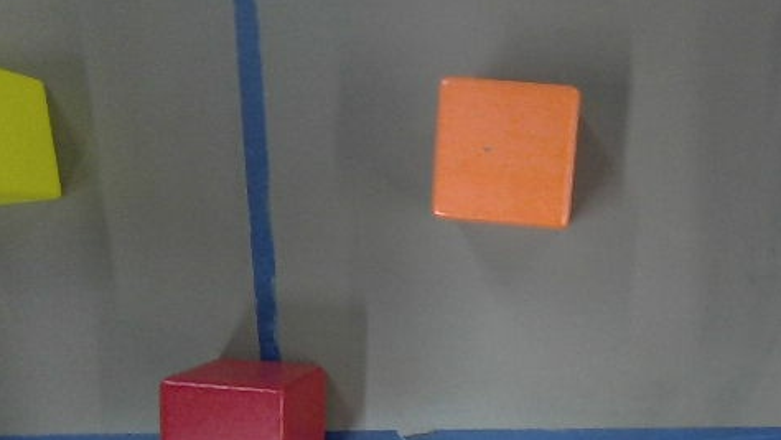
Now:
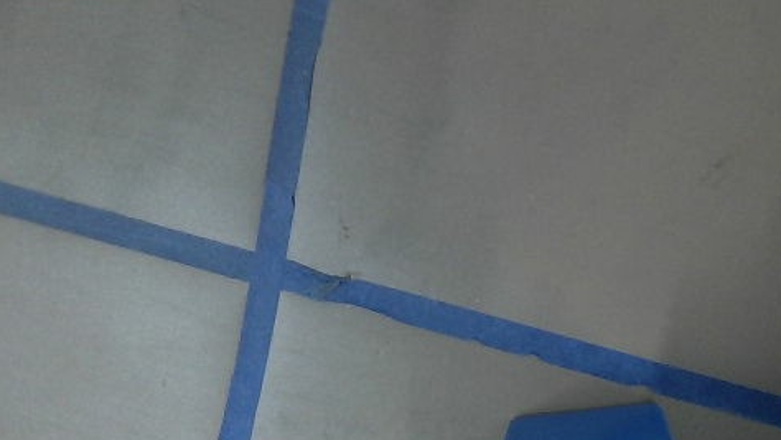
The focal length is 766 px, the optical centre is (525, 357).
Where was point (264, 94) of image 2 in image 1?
out of view
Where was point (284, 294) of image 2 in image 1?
out of view
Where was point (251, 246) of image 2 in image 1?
out of view
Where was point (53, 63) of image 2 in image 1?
[662, 338]
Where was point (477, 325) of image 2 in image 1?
out of view
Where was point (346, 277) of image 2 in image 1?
out of view
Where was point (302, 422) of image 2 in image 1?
out of view
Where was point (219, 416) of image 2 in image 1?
out of view
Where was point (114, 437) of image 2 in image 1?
out of view
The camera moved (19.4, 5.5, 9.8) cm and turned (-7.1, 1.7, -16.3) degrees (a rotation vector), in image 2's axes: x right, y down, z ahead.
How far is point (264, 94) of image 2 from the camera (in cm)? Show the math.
Match in image 1: out of view, so can't triangulate
Depth ≈ 22.4 cm
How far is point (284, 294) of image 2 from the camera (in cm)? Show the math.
Match in image 1: out of view, so can't triangulate
Depth ≈ 23.9 cm
